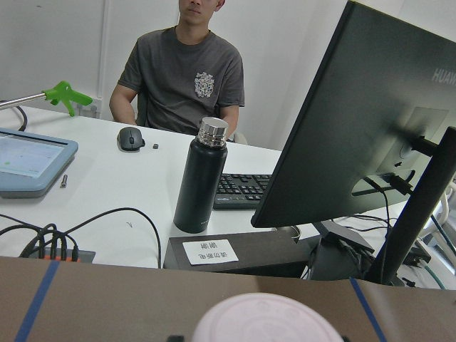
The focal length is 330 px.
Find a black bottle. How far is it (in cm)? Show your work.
Location: (200, 178)
Edges: (183, 171), (220, 179)
Size in pixels = sqrt((220 - 183)**2 + (179 - 171)**2) = 38 px
Actual size ~ 6.8 cm
Depth = focal length * actual size / size in pixels = 330 * 6.8 / 38 = 59.1 cm
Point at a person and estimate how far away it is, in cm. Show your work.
Location: (182, 78)
Edges: (126, 61), (243, 70)
Size in pixels = sqrt((243 - 126)**2 + (70 - 61)**2) = 117 px
Actual size ~ 49.0 cm
Depth = focal length * actual size / size in pixels = 330 * 49.0 / 117 = 138.2 cm
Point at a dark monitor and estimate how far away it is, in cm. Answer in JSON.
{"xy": [356, 121], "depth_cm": 44.5}
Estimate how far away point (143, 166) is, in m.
0.831
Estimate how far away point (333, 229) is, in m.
0.665
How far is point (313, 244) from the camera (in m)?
0.696
